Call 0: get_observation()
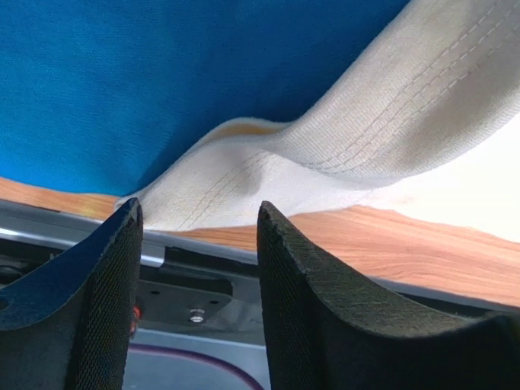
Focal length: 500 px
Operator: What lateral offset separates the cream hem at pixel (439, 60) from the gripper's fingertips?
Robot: 5.7 centimeters right
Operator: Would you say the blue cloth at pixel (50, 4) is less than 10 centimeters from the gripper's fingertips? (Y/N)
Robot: Y
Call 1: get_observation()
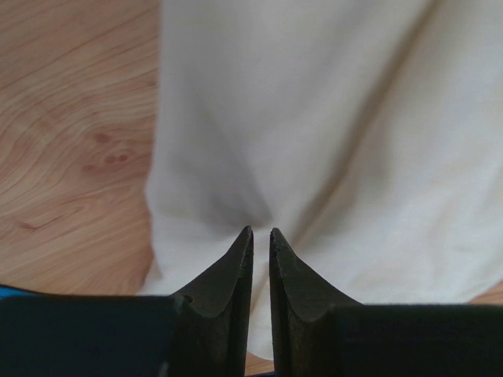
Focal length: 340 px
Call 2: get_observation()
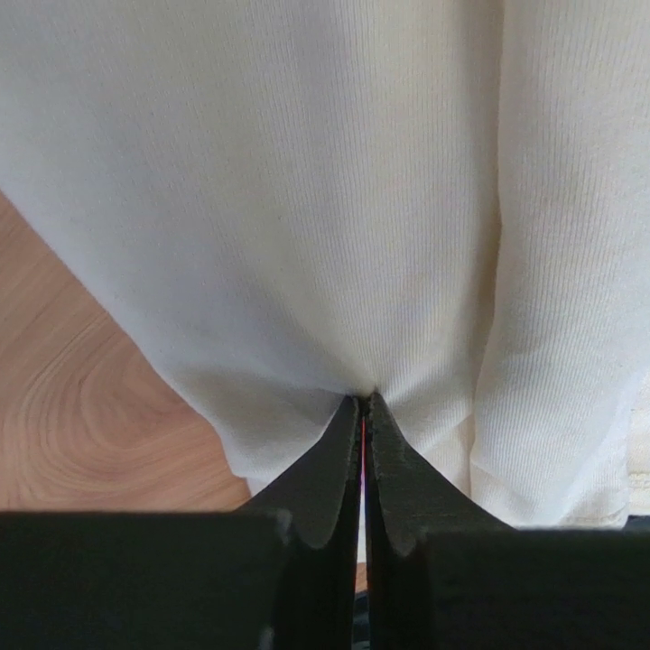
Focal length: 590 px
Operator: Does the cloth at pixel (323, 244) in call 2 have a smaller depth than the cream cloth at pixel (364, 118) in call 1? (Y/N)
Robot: Y
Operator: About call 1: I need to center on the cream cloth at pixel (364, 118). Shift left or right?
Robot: right
